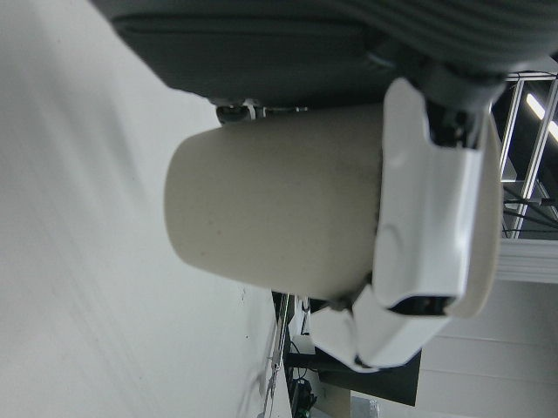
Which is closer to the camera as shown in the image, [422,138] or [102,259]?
[422,138]

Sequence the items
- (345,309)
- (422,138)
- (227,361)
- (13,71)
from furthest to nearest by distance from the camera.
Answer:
(227,361) → (13,71) → (345,309) → (422,138)

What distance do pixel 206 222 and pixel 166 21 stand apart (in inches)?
2.31

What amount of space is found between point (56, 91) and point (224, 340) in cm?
39.4

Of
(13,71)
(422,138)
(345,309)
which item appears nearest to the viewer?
(422,138)

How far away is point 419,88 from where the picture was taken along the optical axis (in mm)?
76

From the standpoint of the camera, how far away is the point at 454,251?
3.11 inches

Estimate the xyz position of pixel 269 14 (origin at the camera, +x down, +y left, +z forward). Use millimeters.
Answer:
(-35, 2, 74)

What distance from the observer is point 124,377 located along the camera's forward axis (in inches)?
12.97

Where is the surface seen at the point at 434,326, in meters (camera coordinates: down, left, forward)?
(0.026, -0.034, 0.088)

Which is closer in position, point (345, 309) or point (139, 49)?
point (139, 49)

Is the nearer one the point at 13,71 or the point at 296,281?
the point at 296,281

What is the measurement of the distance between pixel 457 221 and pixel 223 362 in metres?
0.52

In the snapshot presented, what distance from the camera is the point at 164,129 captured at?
1.235 feet

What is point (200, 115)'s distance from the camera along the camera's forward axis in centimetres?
44.7

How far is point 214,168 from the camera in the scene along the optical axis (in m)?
0.12

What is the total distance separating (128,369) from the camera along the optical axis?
1.097 feet

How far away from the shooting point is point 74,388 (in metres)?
0.27

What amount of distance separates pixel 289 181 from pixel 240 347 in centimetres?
54.9

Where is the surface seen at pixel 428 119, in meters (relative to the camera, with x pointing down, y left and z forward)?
(-0.016, -0.027, 0.075)

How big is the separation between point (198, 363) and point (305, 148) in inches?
16.63

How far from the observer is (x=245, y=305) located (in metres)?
0.63
